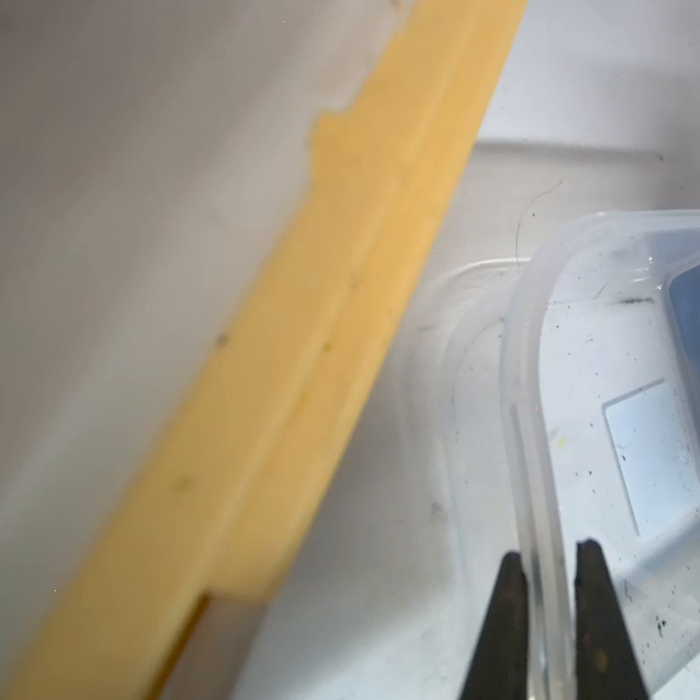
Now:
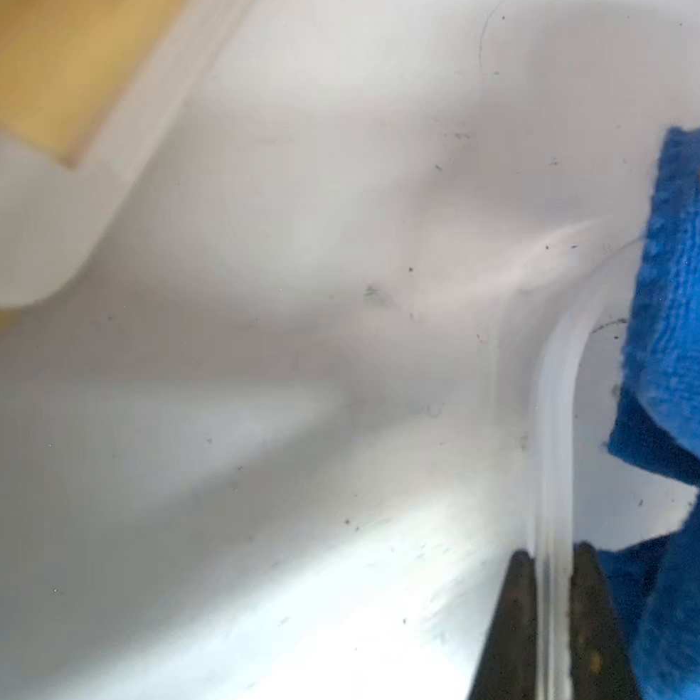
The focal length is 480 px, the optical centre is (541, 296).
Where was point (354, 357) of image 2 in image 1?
[419, 579]
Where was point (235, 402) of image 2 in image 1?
[308, 655]
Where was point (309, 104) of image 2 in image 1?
hidden
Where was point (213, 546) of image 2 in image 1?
out of view
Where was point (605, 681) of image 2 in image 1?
on the gripper
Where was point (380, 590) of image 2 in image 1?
out of view
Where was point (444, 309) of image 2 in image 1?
[499, 508]
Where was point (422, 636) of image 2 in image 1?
out of view
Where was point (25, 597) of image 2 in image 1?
out of view
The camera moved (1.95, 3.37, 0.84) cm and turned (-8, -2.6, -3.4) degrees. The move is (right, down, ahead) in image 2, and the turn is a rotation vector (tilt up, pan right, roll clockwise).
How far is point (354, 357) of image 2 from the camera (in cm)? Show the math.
In image 1: (419, 579)
Lens distortion: small, but non-square pixels can throw off triangulation
Depth ≈ 12.4 cm
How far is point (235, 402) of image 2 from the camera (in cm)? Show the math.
In image 1: (308, 655)
Lens distortion: small, but non-square pixels can throw off triangulation
Depth ≈ 11.0 cm
